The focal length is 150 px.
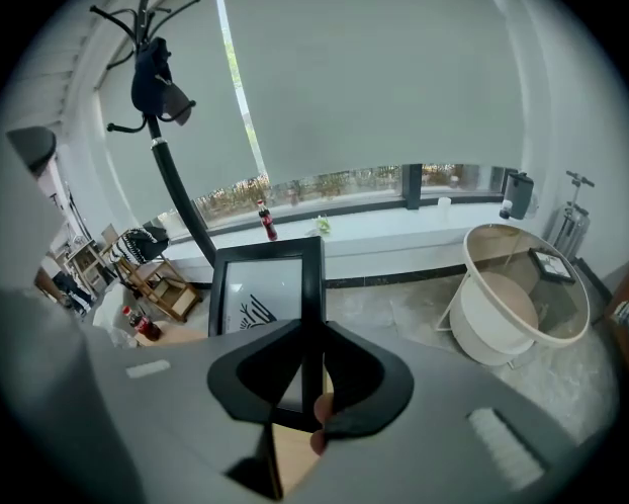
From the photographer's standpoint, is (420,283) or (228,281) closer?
(228,281)

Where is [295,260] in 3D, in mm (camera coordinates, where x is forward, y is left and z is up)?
(122, 15, -7)

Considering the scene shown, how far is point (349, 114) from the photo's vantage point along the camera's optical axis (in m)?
0.557

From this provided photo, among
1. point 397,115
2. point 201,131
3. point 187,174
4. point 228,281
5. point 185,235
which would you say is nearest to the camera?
point 228,281

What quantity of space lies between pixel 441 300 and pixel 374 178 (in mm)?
886

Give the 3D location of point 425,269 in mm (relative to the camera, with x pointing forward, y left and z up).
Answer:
(856, -714, -118)

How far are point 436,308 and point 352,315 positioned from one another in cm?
52.0

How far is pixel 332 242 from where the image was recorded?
2.590 feet

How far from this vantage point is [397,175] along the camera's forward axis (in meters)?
0.851

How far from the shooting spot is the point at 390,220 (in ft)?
2.704

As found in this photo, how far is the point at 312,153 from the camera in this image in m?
0.692

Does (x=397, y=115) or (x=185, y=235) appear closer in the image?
(x=397, y=115)

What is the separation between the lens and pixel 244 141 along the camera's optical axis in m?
0.667

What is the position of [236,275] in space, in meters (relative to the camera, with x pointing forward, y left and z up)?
(0.129, 0.071, -0.022)

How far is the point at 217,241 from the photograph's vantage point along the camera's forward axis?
1.126 meters

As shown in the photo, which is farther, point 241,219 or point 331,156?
point 241,219

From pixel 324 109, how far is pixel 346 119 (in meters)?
0.116

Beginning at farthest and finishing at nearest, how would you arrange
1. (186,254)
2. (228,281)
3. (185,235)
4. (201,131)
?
1. (185,235)
2. (186,254)
3. (201,131)
4. (228,281)

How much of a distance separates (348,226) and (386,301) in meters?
0.527

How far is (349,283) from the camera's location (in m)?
1.004

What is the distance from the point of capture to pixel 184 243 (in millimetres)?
1281

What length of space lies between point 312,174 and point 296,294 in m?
0.789

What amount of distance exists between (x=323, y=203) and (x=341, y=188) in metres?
0.164
